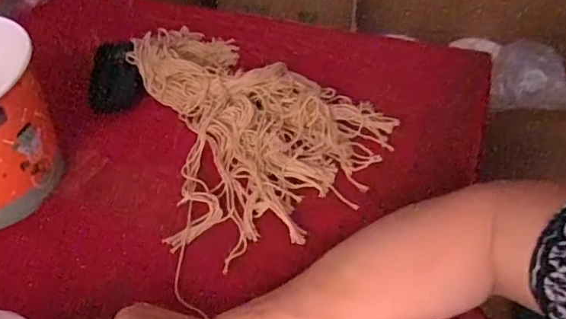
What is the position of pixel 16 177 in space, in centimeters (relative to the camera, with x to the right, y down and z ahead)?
(-22.9, 1.5, 42.1)

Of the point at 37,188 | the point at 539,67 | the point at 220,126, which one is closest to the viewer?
the point at 37,188

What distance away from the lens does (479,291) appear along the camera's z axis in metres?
0.353

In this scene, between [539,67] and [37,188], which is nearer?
[37,188]

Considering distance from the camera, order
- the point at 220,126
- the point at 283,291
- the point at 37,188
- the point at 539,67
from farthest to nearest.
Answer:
the point at 539,67 → the point at 220,126 → the point at 37,188 → the point at 283,291

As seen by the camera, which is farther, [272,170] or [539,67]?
[539,67]

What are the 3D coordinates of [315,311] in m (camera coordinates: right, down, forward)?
(0.021, 0.101, 0.337)

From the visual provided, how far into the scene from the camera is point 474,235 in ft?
1.159

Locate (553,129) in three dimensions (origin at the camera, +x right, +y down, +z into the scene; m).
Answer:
(0.382, -0.041, 0.748)

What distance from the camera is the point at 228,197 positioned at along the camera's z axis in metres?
0.467

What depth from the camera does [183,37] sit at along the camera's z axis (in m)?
0.625

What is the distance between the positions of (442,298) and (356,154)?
18.1cm

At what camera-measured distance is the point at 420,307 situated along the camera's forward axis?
352mm

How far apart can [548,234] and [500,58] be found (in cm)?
46.2

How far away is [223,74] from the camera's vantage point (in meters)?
0.544

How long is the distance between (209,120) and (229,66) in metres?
0.127

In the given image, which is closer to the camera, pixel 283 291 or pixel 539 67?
pixel 283 291

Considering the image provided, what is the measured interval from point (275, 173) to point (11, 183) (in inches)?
9.17

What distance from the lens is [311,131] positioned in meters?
0.516

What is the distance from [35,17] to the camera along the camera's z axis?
725 mm

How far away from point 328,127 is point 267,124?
0.061 m

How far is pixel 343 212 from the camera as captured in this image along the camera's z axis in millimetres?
460
